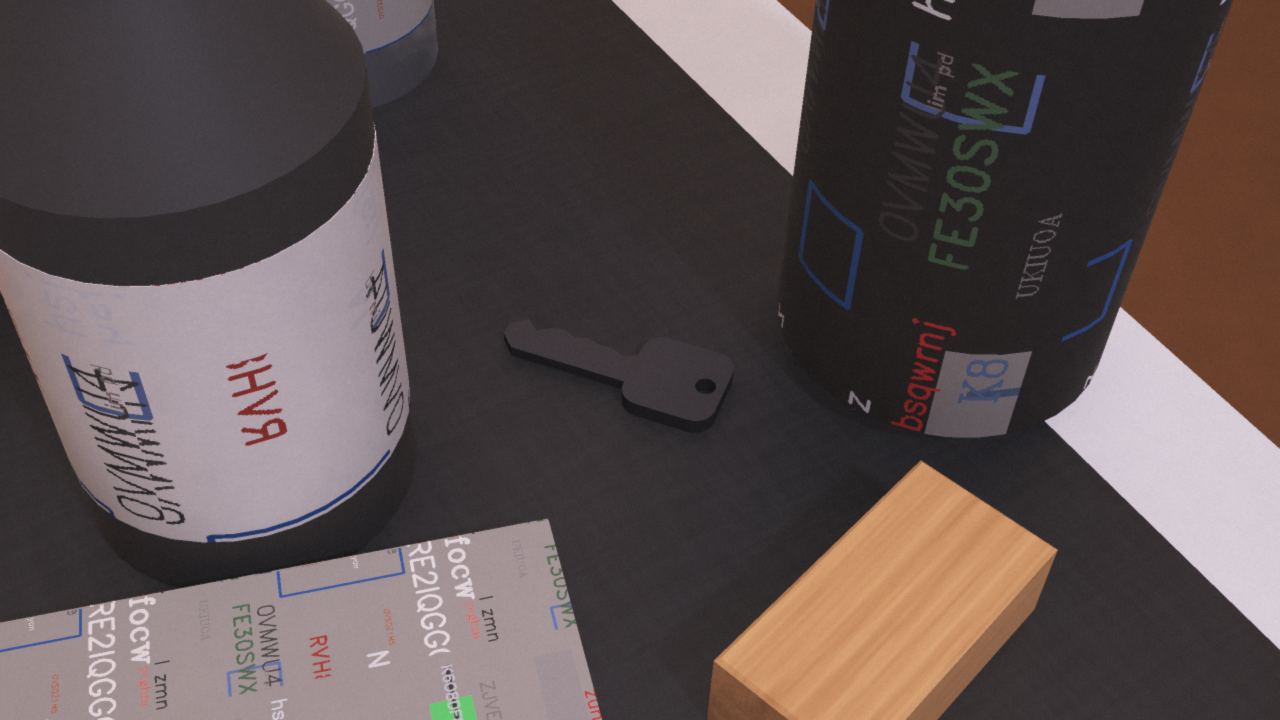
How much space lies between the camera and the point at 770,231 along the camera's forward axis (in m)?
0.313

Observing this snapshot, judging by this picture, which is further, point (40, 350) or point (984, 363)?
point (984, 363)

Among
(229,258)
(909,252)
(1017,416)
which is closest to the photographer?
(229,258)

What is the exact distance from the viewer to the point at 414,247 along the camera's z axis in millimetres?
307

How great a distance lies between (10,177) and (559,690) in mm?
106

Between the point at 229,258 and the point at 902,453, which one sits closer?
the point at 229,258

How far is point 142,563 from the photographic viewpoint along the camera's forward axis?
0.247 metres

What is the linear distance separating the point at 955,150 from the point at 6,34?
133mm

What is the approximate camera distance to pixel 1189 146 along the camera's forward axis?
58.74 inches

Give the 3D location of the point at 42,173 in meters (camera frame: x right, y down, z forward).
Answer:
(-0.075, -0.024, 0.186)

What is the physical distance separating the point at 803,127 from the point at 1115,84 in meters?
0.058

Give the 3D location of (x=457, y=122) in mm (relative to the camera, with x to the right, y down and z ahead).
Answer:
(-42, -54, 336)

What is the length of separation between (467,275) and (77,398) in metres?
0.100

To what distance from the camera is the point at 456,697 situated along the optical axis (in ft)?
0.728

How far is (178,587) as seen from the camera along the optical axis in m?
0.248

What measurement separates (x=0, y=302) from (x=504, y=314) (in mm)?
100

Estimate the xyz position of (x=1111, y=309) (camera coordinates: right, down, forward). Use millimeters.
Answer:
(83, -9, 259)

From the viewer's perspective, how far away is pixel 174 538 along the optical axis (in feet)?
0.775

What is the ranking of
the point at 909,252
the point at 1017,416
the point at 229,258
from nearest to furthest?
the point at 229,258, the point at 909,252, the point at 1017,416

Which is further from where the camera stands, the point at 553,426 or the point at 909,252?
the point at 553,426

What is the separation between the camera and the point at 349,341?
222mm

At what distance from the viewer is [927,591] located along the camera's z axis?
9.02 inches

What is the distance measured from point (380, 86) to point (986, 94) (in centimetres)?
16.6
